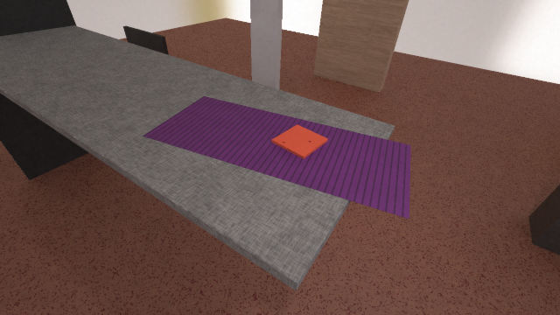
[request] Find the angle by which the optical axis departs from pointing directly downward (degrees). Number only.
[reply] 52
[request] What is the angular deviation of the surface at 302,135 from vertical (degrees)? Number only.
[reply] 90
